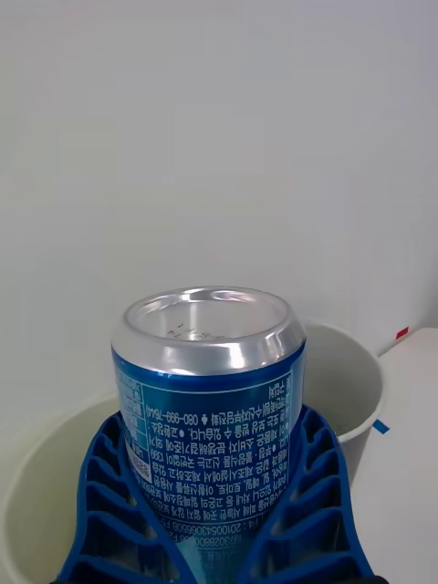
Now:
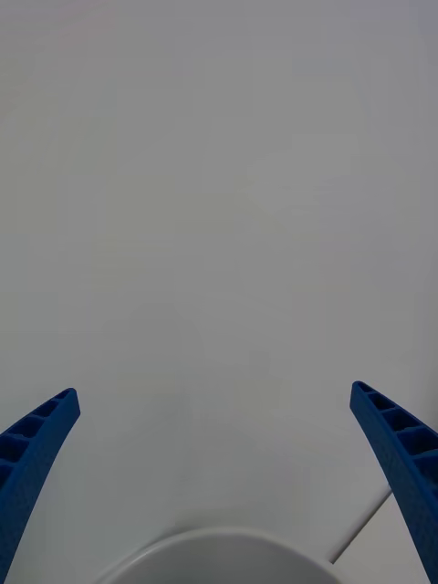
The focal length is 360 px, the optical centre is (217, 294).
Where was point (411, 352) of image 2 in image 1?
[414, 240]
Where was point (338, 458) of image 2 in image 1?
[355, 303]
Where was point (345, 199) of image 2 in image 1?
[367, 135]
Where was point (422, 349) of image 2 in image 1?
[424, 239]
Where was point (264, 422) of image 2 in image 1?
[310, 270]
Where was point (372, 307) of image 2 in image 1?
[384, 206]
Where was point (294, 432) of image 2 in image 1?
[328, 280]
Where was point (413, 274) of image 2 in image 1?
[418, 184]
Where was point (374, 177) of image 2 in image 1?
[390, 118]
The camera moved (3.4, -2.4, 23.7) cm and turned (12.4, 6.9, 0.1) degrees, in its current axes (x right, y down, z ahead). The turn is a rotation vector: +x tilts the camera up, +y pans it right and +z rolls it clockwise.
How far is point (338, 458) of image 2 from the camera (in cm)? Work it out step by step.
In image 1: (355, 303)
Lens distortion: small
Corrected for the turn = (355, 303) rotated by (-12.4, -6.9, -0.1) degrees = (310, 381)
Disparity in y = 381 − 458 = -77 px
Pixels from centre = 381 − 294 = 87 px
Depth = (focal length × move down − pixels from centre × move ahead) ÷ disparity = (360 × (-2.4) − 87 × 23.7) ÷ (-77) = (-864 − 2061.9) ÷ (-77) = -2925.9 ÷ (-77) = 38.0 cm
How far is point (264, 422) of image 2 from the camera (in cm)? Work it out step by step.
In image 1: (310, 270)
Lens distortion: small
Corrected for the turn = (310, 270) rotated by (-12.4, -6.9, -0.1) degrees = (265, 348)
Disparity in y = 348 − 422 = -74 px
Pixels from centre = 348 − 294 = 54 px
Depth = (focal length × move down − pixels from centre × move ahead) ÷ disparity = (360 × (-2.4) − 54 × 23.7) ÷ (-74) = (-864 − 1279.8) ÷ (-74) = -2143.8 ÷ (-74) = 29.0 cm
